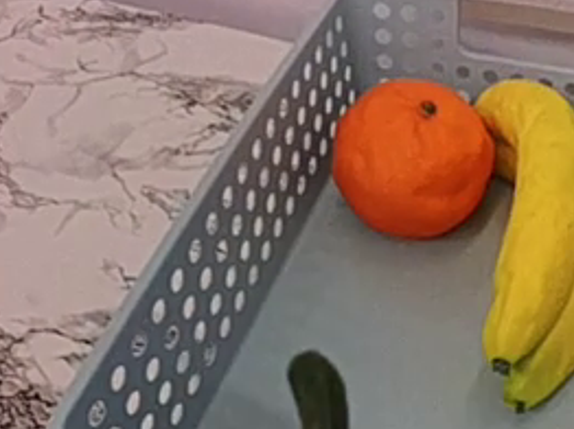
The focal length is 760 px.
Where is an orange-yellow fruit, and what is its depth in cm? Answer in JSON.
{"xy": [412, 147], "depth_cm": 31.6}
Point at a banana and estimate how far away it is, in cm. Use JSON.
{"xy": [544, 370], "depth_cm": 27.7}
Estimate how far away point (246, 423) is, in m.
0.308
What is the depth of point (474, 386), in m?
0.303
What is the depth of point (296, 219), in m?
0.369
